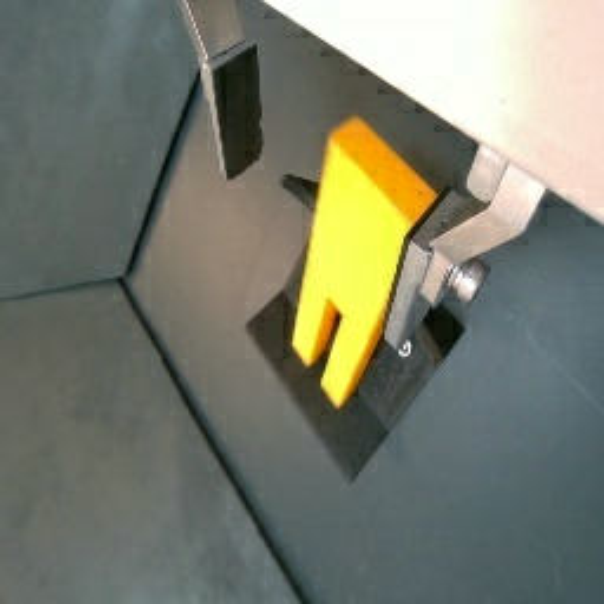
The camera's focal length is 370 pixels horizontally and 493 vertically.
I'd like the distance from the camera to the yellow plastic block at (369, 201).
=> ~16.2 centimeters
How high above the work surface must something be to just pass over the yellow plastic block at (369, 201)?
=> ~11.1 centimeters
